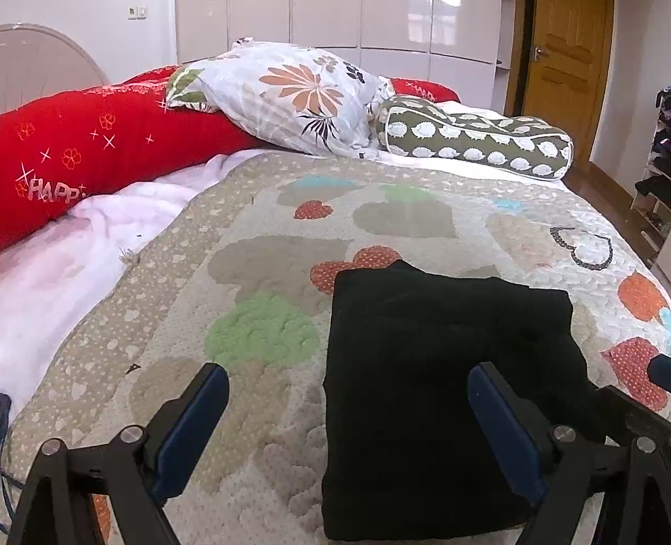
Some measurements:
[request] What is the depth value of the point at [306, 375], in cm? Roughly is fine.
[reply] 23 cm
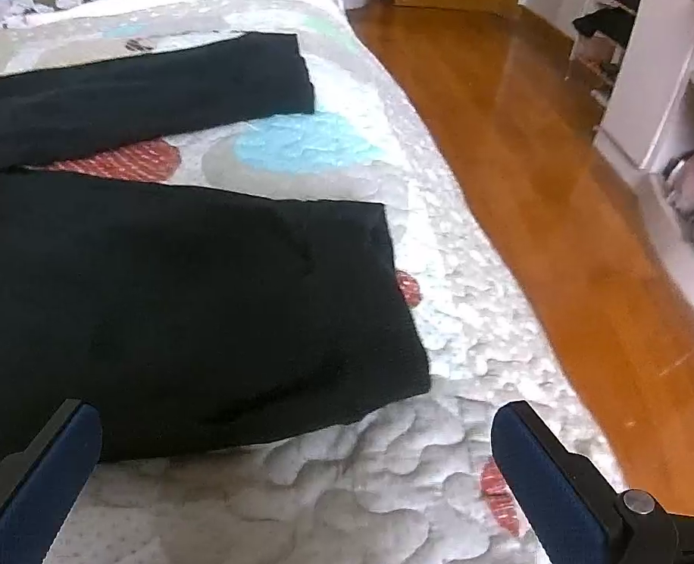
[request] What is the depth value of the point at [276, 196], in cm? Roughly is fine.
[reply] 25 cm
